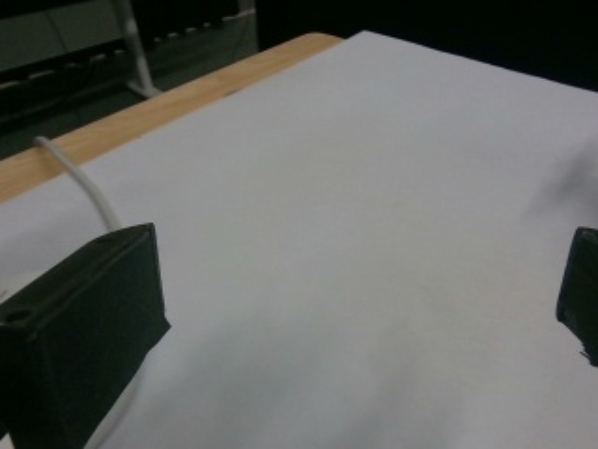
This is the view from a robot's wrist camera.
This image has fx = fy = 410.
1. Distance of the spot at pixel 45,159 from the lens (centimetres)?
About 39.6 centimetres
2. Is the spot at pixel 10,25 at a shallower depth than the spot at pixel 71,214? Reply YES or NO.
NO
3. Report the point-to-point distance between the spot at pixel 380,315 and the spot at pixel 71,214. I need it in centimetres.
About 24.4 centimetres
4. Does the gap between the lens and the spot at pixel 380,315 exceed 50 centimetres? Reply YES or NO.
NO
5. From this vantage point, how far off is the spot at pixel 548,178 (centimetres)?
About 34.8 centimetres
